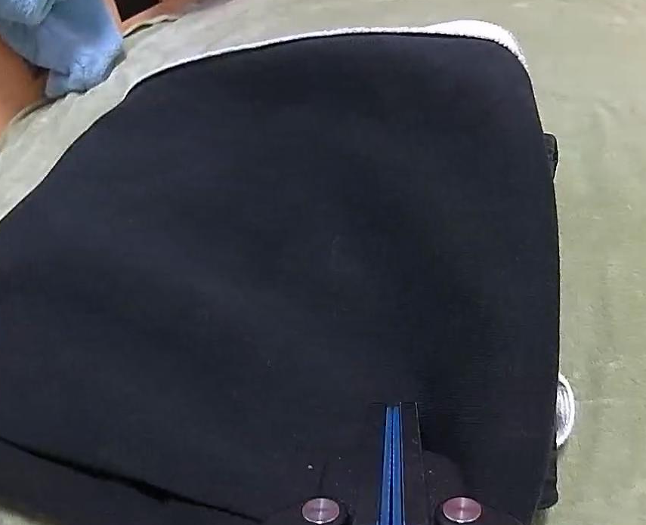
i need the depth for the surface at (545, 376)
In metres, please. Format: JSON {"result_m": 0.119}
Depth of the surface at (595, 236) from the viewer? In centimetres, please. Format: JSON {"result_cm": 20.7}
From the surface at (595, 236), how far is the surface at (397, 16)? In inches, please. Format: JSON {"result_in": 18.0}
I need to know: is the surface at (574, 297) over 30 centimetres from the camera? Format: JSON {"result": false}
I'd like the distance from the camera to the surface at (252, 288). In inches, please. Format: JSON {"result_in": 6.4}
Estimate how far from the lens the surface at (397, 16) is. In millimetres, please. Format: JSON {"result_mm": 542}
